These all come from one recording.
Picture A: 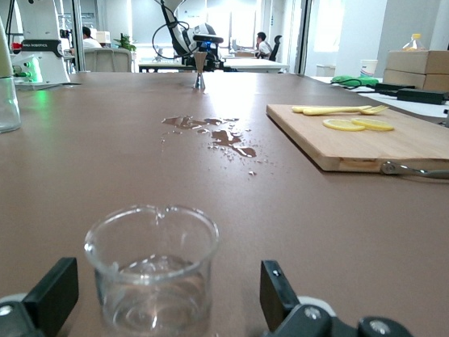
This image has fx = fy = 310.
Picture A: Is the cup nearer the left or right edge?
left
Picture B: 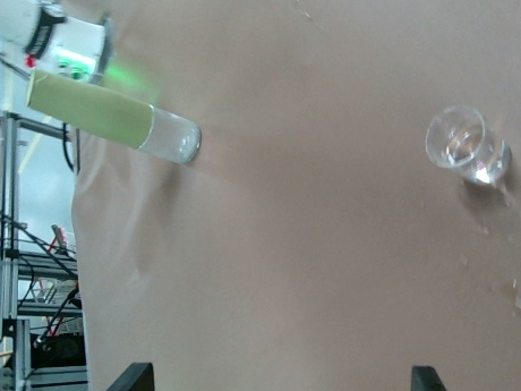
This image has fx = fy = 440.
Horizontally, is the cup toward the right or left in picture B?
right
